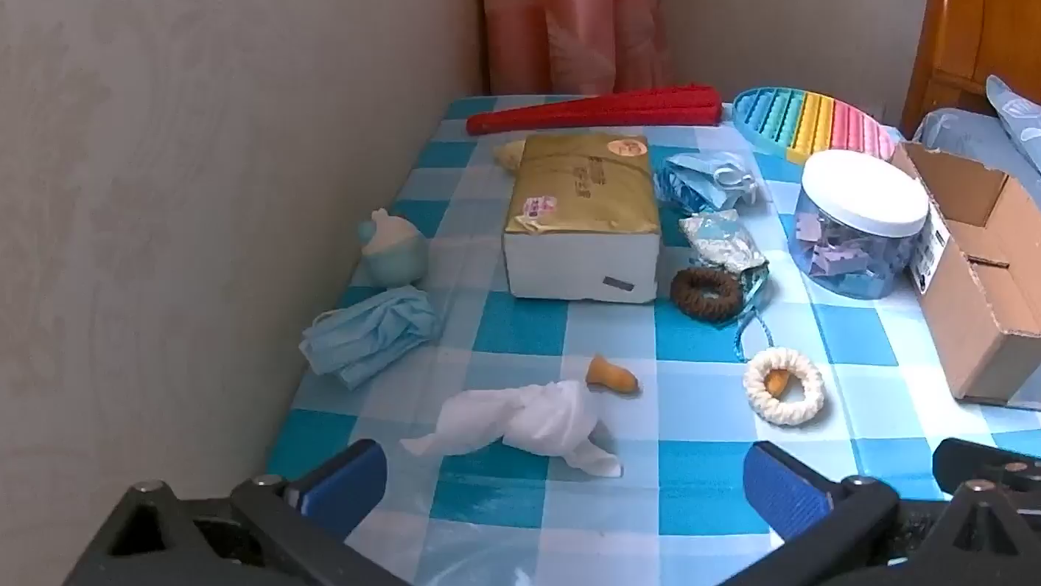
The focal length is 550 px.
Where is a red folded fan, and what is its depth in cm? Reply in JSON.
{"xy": [594, 112], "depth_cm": 55.5}
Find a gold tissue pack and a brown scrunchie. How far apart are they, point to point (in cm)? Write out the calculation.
Gold tissue pack: pixel (583, 211), depth: about 33.1 cm
Brown scrunchie: pixel (709, 296), depth: about 36.1 cm
Gap in the image plane: about 9.9 cm
Depth gap = 36.1 - 33.1 = 3.0 cm
Total distance = sqrt(gap in the image plane^2 + depth gap^2) = sqrt(9.9^2 + 3.0^2) = 10.3 cm
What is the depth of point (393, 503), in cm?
25.8
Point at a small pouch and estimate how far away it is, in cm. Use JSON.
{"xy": [723, 241], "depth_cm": 37.1}
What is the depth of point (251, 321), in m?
0.270
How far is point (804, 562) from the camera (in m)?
0.066
